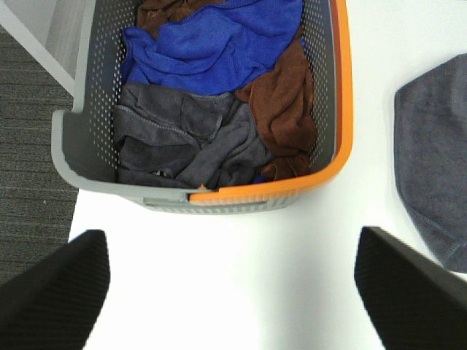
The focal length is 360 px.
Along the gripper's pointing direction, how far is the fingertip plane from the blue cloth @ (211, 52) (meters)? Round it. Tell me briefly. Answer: Around 0.41 meters forward.
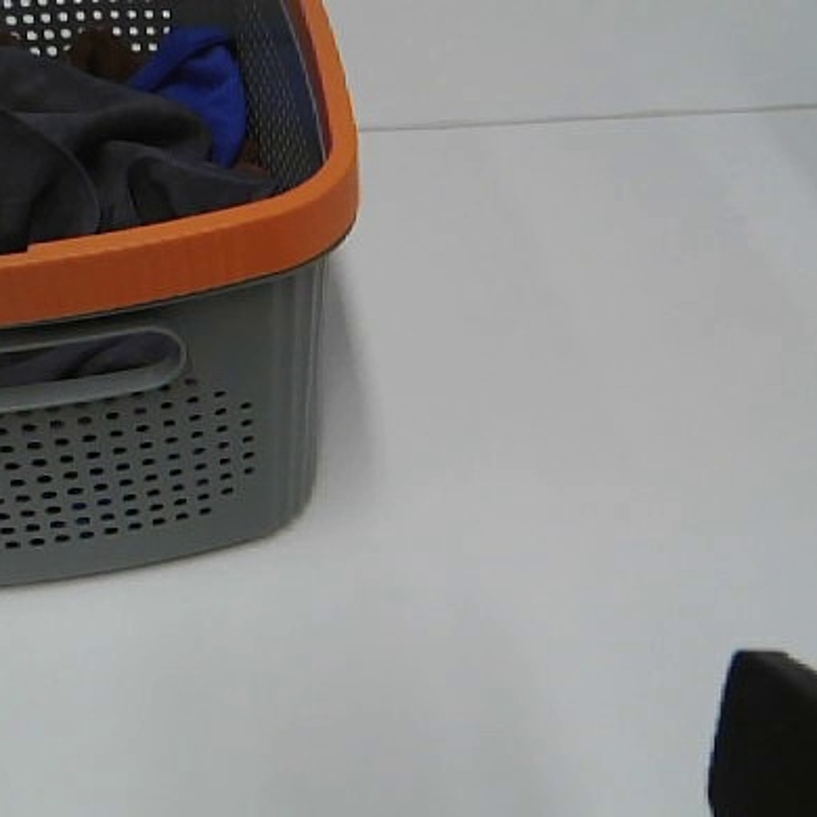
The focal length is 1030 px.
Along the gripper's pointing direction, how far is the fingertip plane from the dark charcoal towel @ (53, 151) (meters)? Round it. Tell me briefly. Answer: Around 0.41 meters forward.
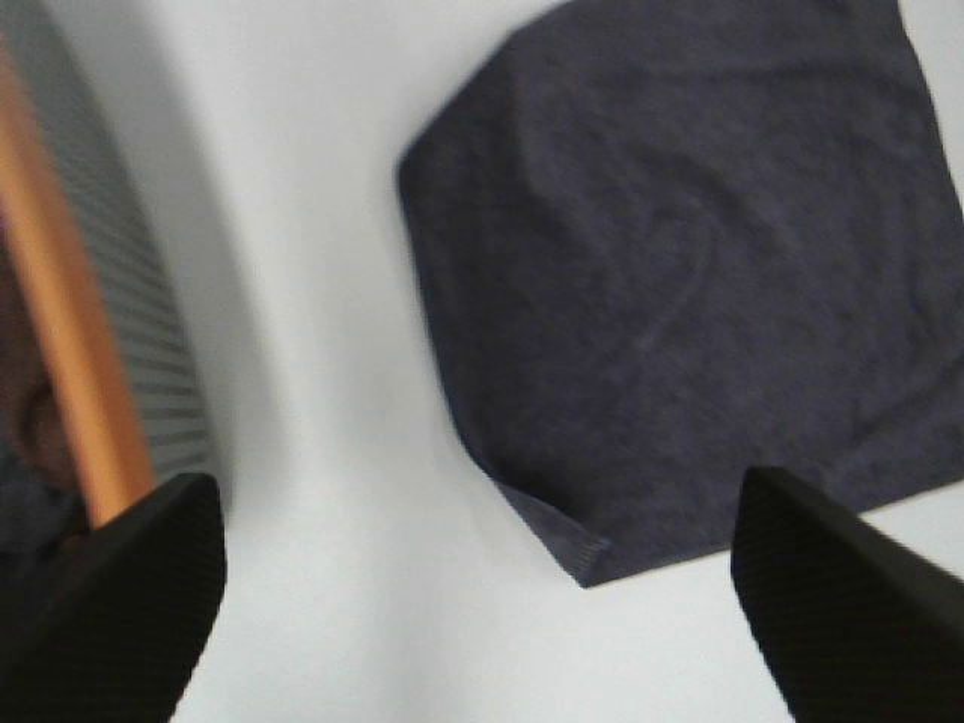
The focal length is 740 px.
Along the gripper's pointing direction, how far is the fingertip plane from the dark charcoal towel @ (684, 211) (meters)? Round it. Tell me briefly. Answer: Around 0.33 meters forward.
